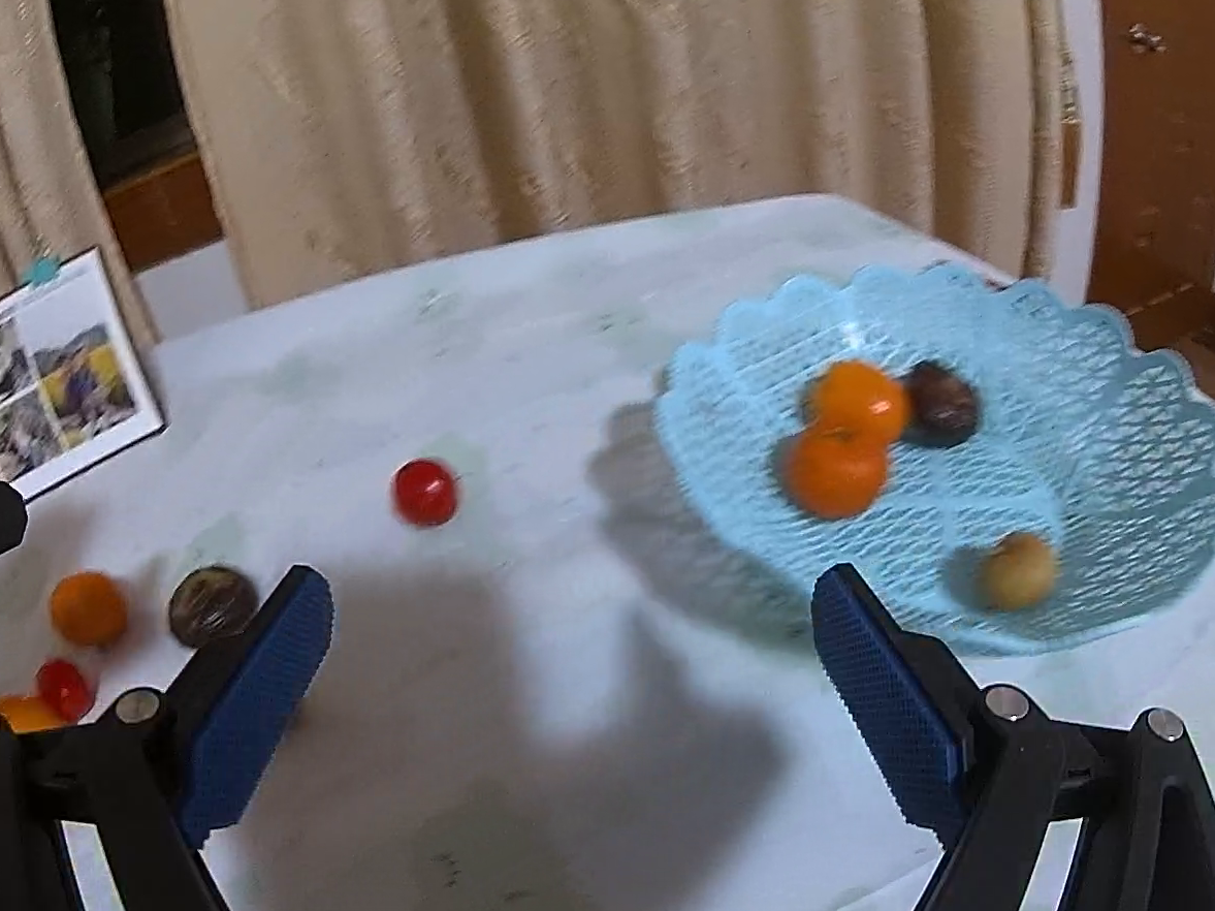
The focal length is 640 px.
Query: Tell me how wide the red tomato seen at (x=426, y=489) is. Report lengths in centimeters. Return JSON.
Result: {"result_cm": 2.7}
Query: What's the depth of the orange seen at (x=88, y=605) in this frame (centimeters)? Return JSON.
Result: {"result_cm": 20.7}
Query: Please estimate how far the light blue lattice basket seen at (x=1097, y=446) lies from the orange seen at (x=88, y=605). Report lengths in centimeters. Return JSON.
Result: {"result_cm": 43.0}
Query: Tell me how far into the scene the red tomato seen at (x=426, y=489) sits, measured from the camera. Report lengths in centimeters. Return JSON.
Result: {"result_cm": 25.3}
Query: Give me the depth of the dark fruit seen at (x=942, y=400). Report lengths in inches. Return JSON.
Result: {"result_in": 8.9}
